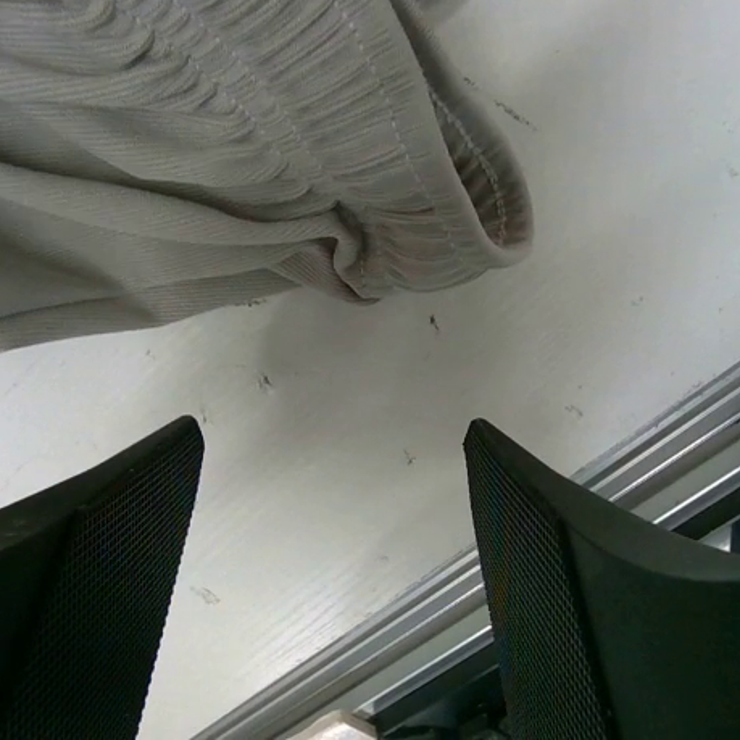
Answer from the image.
the metal rail at x=681, y=432 left-right relation to gripper - Right.
the gathered elastic waistband at x=326, y=174 offset from the gripper tips along pointing direction - 0.028 m.
